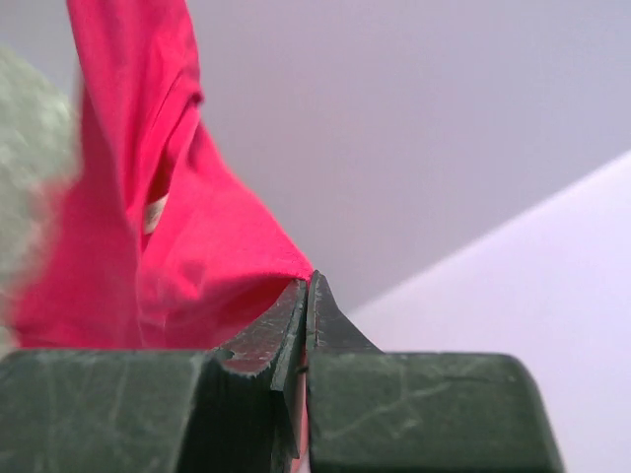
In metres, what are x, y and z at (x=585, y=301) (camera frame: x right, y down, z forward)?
(0.301, 0.077, 0.442)

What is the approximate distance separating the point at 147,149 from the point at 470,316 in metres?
0.495

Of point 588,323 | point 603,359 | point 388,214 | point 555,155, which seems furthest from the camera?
point 388,214

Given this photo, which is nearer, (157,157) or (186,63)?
(157,157)

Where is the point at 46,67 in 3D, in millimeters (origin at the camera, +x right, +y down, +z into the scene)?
(-519, -313, 719)

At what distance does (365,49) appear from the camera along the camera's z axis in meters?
0.565

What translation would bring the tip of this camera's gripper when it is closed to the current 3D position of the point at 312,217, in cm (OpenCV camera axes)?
(-1.7, -5.2, 61.3)

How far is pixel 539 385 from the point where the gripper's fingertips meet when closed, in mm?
385

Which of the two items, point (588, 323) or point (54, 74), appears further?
point (54, 74)

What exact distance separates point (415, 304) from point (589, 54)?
17.89 inches

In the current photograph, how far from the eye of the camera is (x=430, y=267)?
75.2 centimetres

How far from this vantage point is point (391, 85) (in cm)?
58.4

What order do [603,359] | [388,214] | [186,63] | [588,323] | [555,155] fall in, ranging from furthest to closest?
1. [388,214]
2. [555,155]
3. [588,323]
4. [603,359]
5. [186,63]

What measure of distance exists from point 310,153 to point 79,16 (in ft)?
1.470

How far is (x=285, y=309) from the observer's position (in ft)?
0.341

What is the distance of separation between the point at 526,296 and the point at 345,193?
1.126ft

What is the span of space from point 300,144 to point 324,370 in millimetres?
669

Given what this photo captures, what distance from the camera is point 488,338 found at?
515 mm

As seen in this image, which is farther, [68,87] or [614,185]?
[68,87]

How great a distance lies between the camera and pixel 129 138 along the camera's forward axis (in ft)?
0.834

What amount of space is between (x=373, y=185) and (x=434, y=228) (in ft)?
0.450

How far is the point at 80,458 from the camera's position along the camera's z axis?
0.029m

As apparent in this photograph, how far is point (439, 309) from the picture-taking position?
0.640 metres

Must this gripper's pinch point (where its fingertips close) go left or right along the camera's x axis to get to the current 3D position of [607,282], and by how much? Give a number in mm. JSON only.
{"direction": "right", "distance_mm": 329}

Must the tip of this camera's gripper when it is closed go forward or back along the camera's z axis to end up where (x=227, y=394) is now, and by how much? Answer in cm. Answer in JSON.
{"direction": "back", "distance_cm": 10.8}

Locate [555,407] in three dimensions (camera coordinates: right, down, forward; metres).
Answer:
(0.233, 0.174, 0.385)

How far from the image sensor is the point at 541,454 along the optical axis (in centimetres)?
2.9
